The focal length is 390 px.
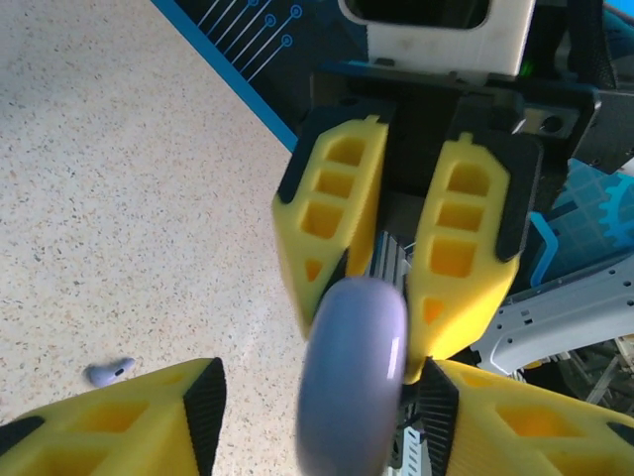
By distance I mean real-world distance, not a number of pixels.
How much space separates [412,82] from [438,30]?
0.054ft

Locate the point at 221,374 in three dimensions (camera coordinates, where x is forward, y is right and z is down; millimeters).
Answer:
(90, -22, 32)

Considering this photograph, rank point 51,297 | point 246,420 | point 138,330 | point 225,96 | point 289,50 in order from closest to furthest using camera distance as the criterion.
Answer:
1. point 51,297
2. point 138,330
3. point 246,420
4. point 225,96
5. point 289,50

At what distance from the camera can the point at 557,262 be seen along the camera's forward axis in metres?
0.724

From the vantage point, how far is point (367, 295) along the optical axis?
8.5 centimetres

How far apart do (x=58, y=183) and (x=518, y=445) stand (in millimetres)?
370

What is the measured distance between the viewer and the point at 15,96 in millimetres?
327

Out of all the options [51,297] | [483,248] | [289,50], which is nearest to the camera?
[483,248]

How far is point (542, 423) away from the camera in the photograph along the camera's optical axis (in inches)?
2.60

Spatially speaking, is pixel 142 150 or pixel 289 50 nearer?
pixel 142 150

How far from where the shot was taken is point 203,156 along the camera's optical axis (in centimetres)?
46.9

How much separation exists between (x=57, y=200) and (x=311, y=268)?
302mm

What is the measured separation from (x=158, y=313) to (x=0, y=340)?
110mm

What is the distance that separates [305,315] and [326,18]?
1.895 feet

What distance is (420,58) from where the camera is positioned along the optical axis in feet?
0.432

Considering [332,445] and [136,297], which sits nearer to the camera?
[332,445]

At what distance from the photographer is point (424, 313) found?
0.304ft

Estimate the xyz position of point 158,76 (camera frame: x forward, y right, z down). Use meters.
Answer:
(0.472, -0.196, -0.198)

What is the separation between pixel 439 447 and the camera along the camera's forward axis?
3.08 inches

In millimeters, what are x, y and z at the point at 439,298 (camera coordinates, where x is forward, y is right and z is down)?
(93, 29, 15)

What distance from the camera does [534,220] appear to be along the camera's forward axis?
26.92 inches

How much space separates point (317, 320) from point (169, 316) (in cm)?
29.1

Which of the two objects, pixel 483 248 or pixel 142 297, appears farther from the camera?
pixel 142 297
